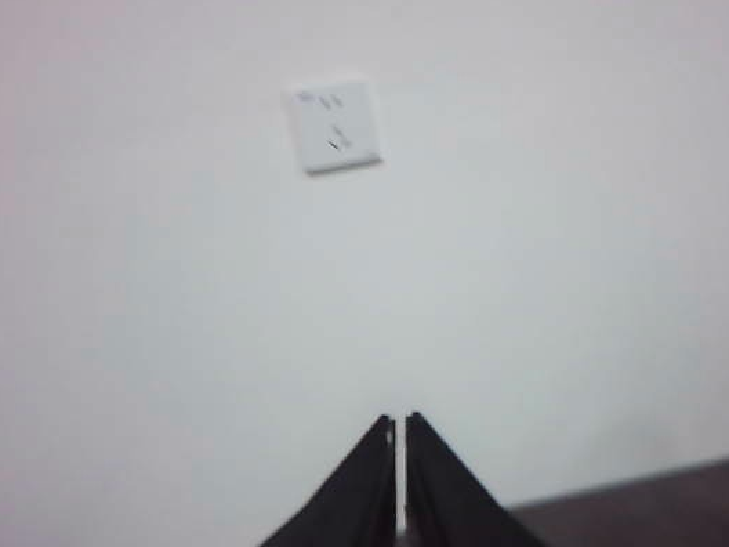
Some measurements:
Prompt: Tell me how far into the scene the point at [193, 275] sits, measured from the camera. Use a full sentence.
Response: From the viewpoint of this photo, the point at [193, 275] is 30.4 inches away.

Prompt: Tell me how far into the scene the point at [234, 183] sits, measured from the camera. Use a full sentence.
Response: From the viewpoint of this photo, the point at [234, 183] is 30.3 inches away.

Prompt: Tell me how far into the scene the point at [619, 130] sits, measured from the camera. Use a full sentence.
Response: From the viewpoint of this photo, the point at [619, 130] is 30.4 inches away.

Prompt: Tell me how far into the scene the point at [210, 332] sits, measured from the camera. Use a full sentence.
Response: From the viewpoint of this photo, the point at [210, 332] is 30.5 inches away.

Prompt: Tell me how far into the scene the point at [380, 311] sits, measured from the camera. Use a full sentence.
Response: From the viewpoint of this photo, the point at [380, 311] is 30.7 inches away.

Prompt: Tell me how far into the scene the point at [213, 267] sits, measured from the camera. Use a full sentence.
Response: From the viewpoint of this photo, the point at [213, 267] is 30.4 inches away.

